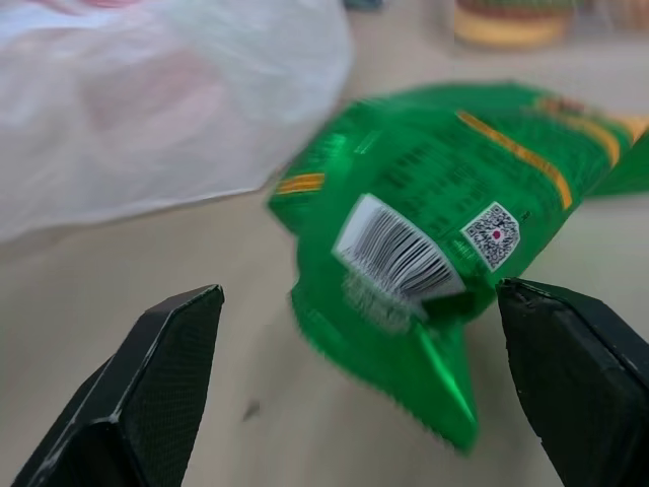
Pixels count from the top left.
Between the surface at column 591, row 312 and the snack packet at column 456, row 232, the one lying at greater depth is the snack packet at column 456, row 232.
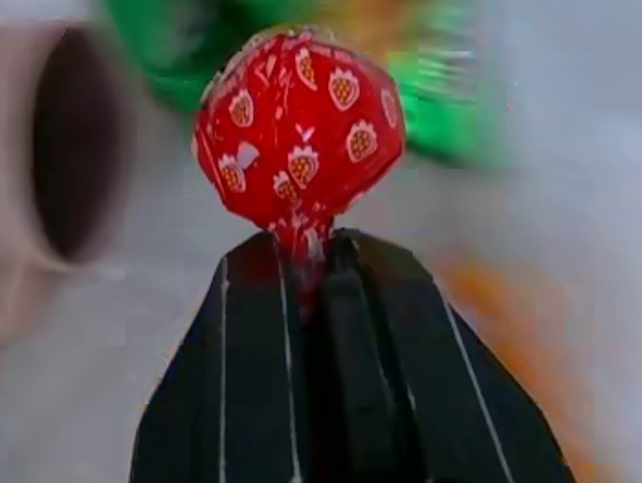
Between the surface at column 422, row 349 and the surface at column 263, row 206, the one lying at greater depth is the surface at column 263, row 206.
